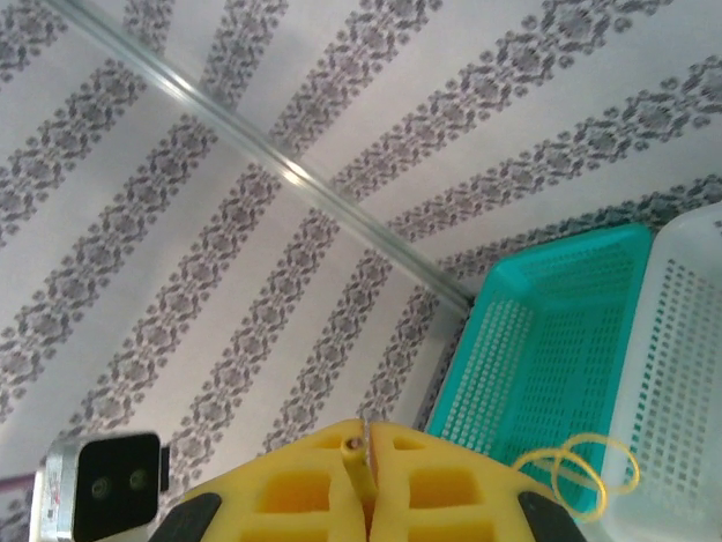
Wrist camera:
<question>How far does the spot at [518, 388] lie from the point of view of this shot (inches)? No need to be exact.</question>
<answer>27 inches</answer>
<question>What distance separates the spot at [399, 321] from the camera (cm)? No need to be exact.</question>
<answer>91 centimetres</answer>
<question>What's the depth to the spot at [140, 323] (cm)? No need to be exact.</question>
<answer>69 centimetres</answer>
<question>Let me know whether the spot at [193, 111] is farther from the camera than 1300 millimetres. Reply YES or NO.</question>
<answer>NO</answer>
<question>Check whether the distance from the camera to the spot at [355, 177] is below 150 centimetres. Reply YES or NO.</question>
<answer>YES</answer>
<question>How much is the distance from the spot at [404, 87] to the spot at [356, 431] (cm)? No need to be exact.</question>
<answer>57 centimetres</answer>
